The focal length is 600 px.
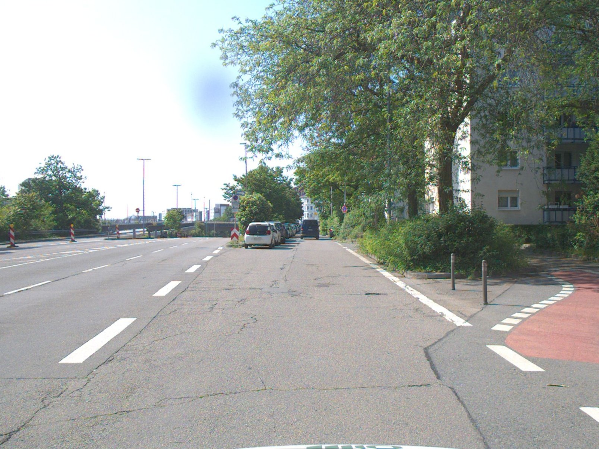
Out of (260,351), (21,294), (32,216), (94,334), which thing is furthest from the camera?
(32,216)

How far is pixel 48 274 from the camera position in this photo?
17055 mm

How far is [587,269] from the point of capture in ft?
60.5

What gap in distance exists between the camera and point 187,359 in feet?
21.6

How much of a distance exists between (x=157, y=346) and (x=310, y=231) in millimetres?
53214

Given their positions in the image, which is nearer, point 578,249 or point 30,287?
point 30,287

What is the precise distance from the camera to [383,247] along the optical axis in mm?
19653

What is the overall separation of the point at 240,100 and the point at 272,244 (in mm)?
13522

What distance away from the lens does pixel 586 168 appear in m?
37.1

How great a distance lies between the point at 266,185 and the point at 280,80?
52.3 m

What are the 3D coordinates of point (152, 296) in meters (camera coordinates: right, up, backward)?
(-2.92, -1.37, -12.19)

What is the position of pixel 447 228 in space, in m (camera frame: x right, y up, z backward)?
(4.41, -0.10, -17.88)

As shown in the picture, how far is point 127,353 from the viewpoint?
22.6 ft

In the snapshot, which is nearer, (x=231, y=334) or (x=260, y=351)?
(x=260, y=351)

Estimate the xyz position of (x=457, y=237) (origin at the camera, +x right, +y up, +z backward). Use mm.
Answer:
(4694, -350, -17771)

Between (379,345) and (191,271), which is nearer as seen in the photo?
(379,345)

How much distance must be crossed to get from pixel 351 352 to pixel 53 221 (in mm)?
71148

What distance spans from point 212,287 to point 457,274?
6930mm

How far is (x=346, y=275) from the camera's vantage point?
1715 centimetres

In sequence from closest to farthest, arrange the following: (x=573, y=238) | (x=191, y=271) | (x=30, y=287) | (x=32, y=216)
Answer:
(x=30, y=287), (x=191, y=271), (x=573, y=238), (x=32, y=216)

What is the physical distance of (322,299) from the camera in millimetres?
11825

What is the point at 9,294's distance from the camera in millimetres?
11963

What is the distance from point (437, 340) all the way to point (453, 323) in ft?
4.69
